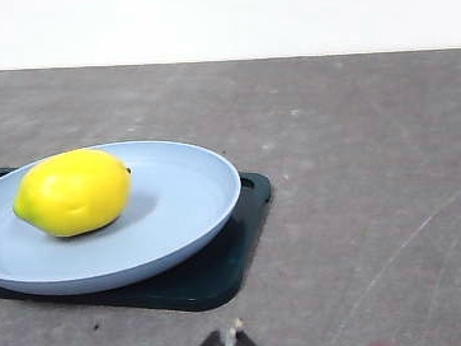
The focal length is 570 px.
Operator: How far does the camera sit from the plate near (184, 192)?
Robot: ~0.429 metres
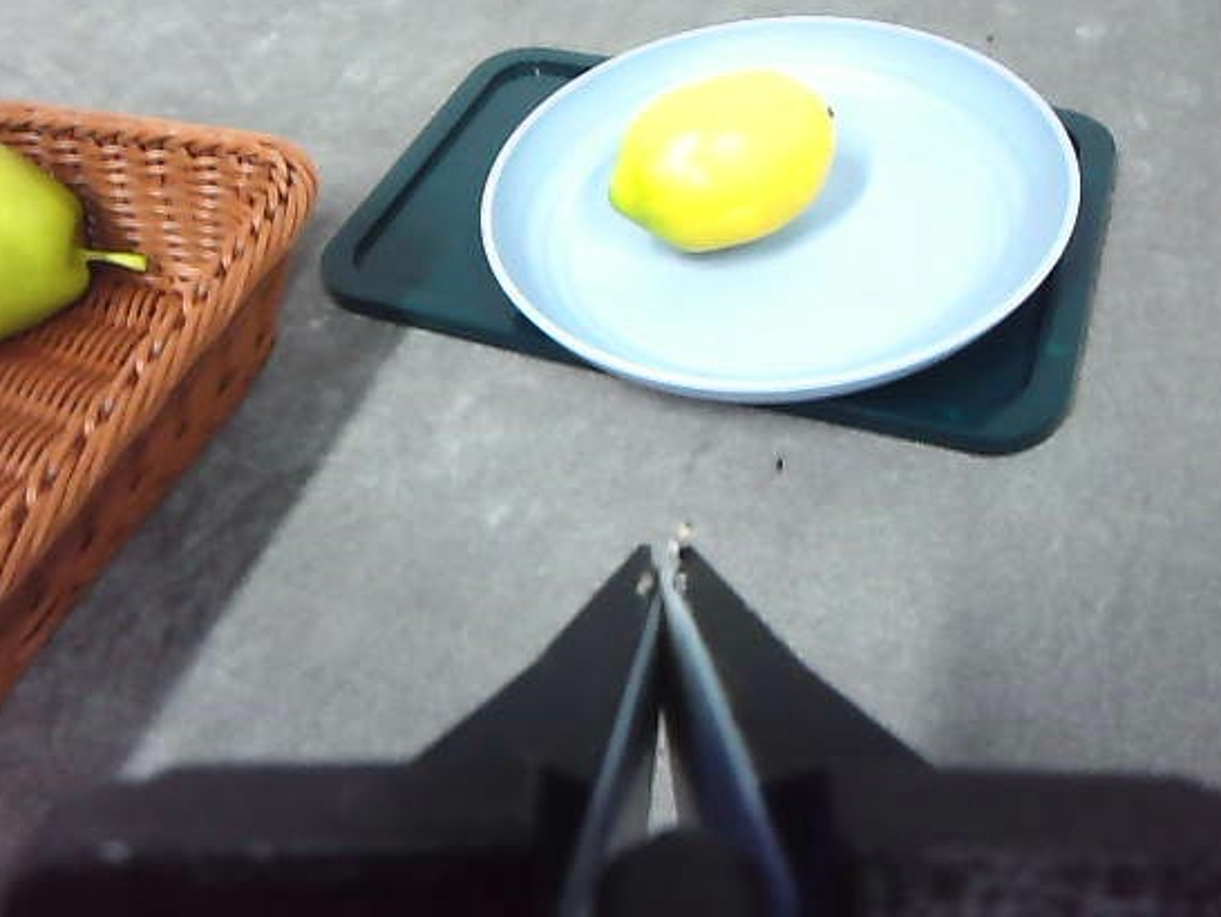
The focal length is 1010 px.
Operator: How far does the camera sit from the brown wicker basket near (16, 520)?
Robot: ~0.237 metres
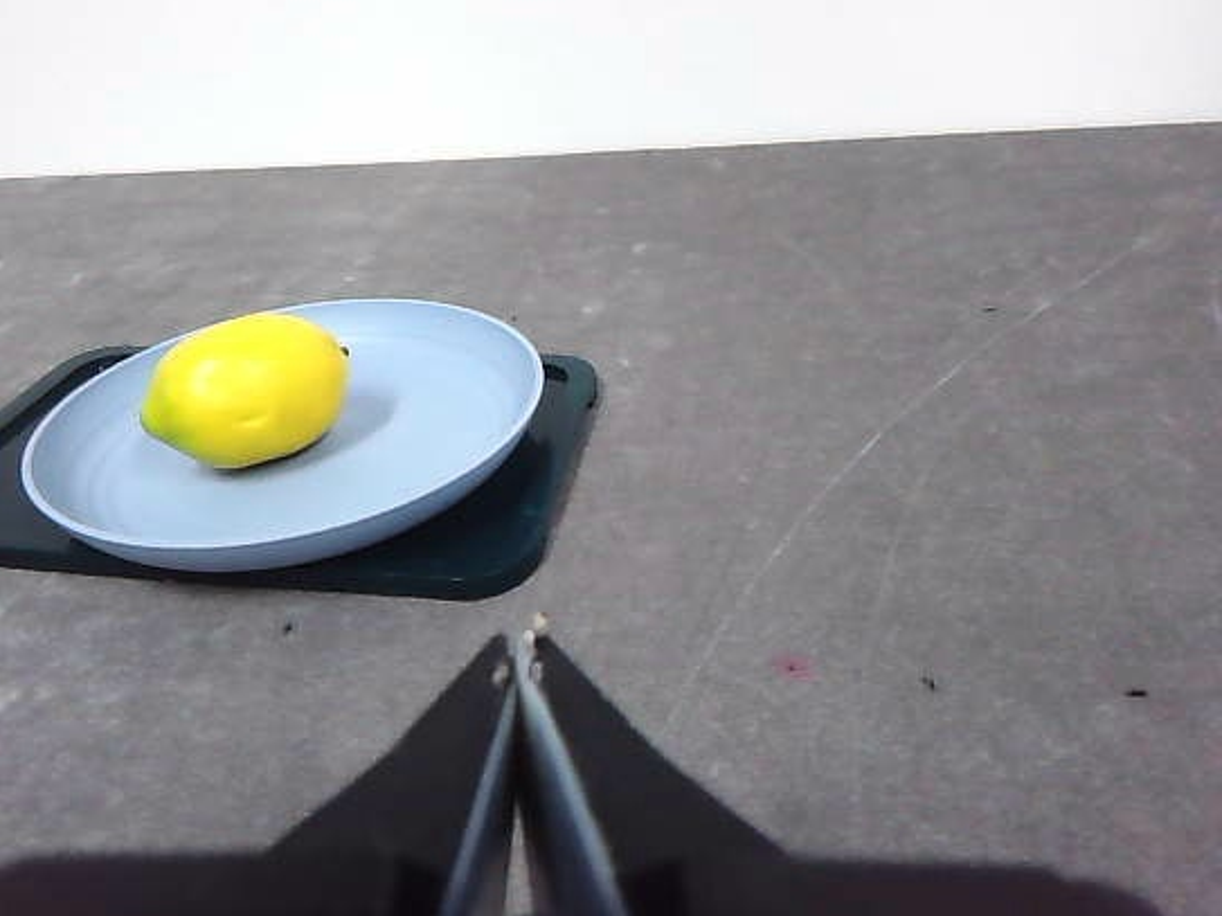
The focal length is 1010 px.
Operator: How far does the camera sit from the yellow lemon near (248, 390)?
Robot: ~0.363 metres
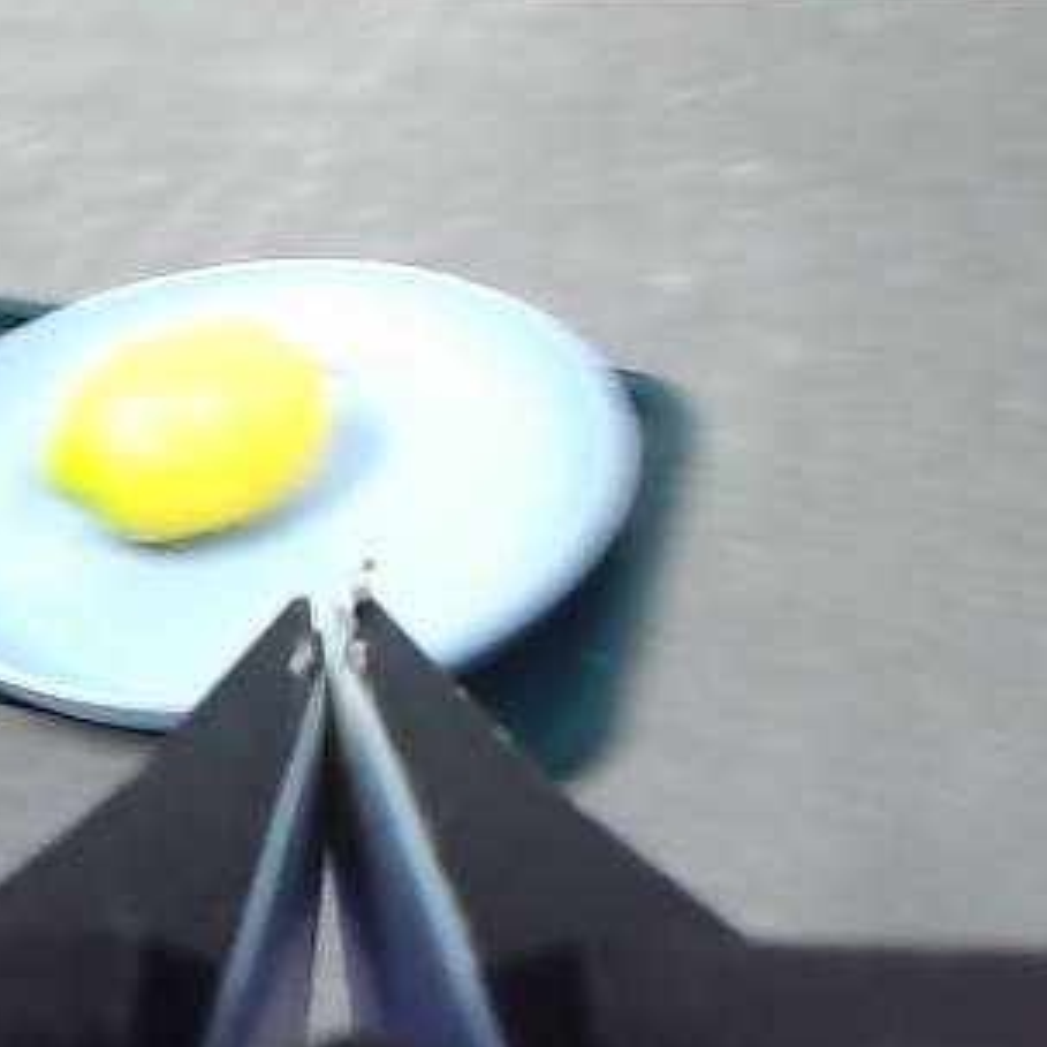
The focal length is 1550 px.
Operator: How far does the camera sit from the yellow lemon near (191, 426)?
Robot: ~0.380 metres
